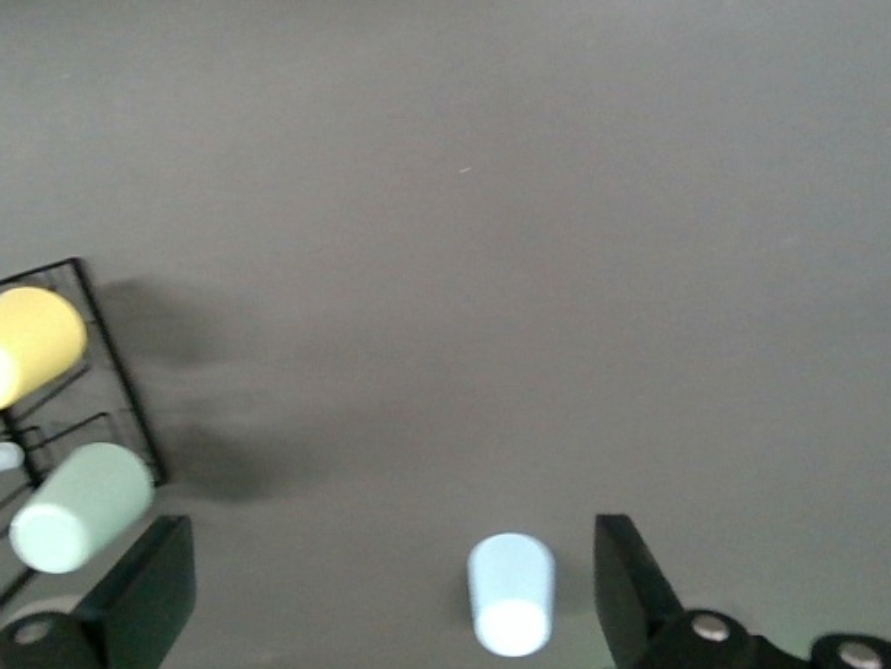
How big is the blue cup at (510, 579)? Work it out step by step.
True size: about 10.6 cm
Opposite edges: (510, 533), (510, 657)
Size in pixels = 657 - 533 = 124 px
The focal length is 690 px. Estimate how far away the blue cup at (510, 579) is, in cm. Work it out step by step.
Depth = focal length * true size / size in pixels = 690 * 10.6 / 124 = 59.0 cm
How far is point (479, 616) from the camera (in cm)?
58.0
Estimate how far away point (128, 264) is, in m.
0.60
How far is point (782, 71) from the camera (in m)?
0.52
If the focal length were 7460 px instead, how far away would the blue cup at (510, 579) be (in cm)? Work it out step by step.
Depth = focal length * true size / size in pixels = 7460 * 10.6 / 124 = 637.7 cm
